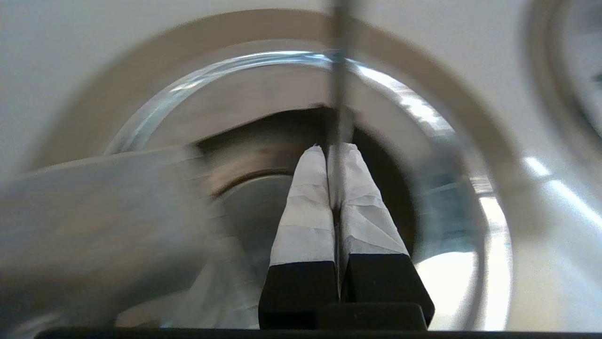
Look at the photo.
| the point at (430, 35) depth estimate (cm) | 24.2 |
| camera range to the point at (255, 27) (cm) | 21.3 |
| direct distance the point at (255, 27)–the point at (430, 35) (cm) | 13.8 |
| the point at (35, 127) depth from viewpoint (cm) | 17.9 |
